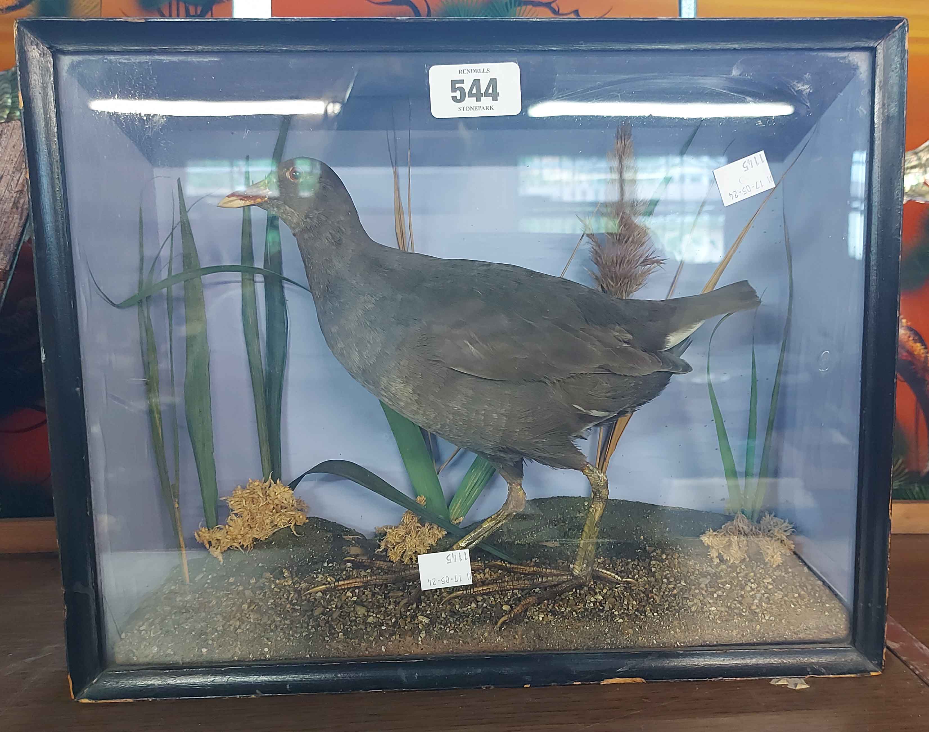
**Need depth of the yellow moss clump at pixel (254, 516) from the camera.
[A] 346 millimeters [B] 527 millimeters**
A

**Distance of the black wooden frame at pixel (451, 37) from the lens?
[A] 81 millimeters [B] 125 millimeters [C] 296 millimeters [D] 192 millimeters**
C

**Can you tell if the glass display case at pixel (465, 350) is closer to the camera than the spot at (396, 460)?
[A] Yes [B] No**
A

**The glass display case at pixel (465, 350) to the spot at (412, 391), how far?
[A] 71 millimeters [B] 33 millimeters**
B

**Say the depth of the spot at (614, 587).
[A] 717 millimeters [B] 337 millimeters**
B

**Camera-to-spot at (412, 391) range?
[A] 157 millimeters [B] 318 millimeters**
B

